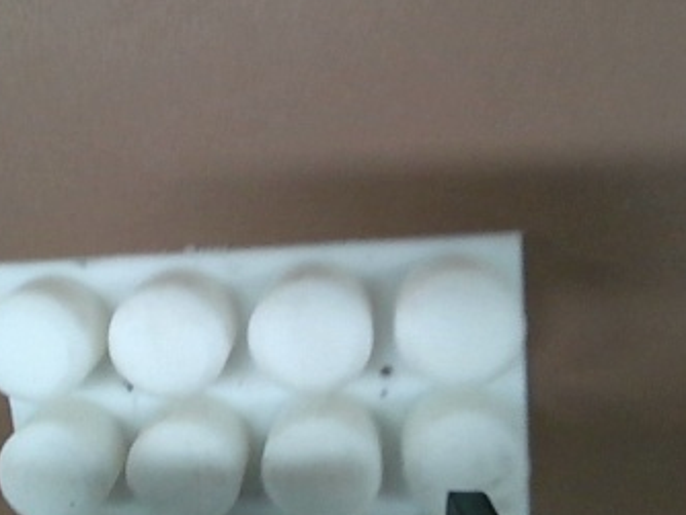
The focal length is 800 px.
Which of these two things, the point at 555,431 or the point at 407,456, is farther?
the point at 555,431

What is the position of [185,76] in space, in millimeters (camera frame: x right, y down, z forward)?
(-37, -42, 181)

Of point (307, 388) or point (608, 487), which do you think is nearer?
point (307, 388)

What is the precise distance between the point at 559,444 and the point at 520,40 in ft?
0.315

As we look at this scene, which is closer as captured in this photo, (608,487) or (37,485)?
(37,485)

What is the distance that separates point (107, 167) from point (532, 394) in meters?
0.115

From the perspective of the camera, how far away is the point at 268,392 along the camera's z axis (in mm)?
177

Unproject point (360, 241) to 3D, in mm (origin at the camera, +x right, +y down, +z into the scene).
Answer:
(4, -4, 188)

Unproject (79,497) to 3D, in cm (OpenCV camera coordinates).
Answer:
(-5.7, 5.2, 17.0)

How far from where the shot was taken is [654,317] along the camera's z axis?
19.0cm

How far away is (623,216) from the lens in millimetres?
185

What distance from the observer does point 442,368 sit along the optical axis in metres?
0.165

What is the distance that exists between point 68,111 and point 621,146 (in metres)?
0.127

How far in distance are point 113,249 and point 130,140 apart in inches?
1.07

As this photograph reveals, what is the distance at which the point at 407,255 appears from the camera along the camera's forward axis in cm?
17.8

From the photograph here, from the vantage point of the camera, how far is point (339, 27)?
17.7 cm

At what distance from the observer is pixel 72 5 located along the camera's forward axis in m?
0.177

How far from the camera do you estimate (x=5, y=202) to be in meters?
0.189

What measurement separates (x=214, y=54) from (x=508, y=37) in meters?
0.066

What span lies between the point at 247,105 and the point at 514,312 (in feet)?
0.246

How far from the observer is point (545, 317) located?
19.1 centimetres
